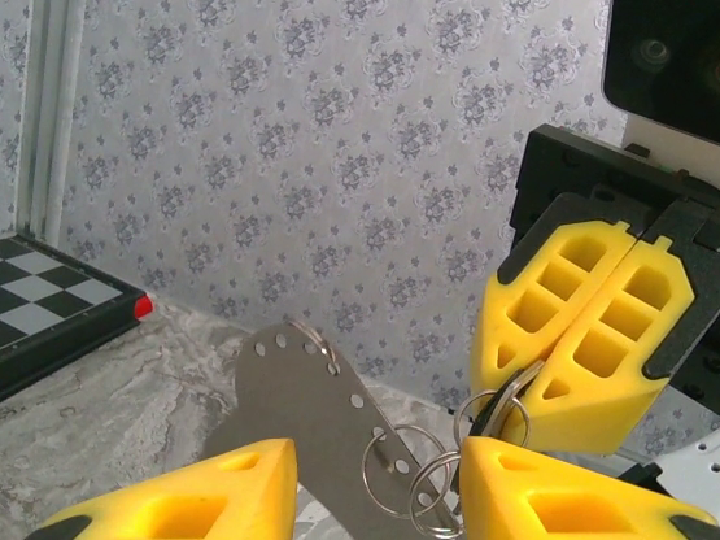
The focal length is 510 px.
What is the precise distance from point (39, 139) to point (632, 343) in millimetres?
789

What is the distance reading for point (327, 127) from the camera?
0.65 m

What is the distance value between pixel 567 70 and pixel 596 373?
1.783 ft

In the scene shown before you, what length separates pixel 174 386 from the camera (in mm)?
524

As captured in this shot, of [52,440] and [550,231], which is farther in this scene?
[52,440]

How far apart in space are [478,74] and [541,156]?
0.47 m

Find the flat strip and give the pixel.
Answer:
[324, 405]

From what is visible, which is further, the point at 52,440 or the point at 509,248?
the point at 509,248

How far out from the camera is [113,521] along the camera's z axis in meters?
0.06

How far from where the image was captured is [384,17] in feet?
1.96

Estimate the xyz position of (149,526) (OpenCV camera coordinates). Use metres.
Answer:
(-0.028, 0.034, 0.068)

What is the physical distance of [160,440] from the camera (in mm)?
454

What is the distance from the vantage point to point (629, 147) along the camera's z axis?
167mm

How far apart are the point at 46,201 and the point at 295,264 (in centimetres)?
37.6

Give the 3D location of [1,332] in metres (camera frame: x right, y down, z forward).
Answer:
(-0.318, 0.056, 0.453)

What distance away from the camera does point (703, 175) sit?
152mm

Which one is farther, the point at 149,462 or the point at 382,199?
the point at 382,199

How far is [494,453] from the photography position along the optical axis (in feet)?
0.26
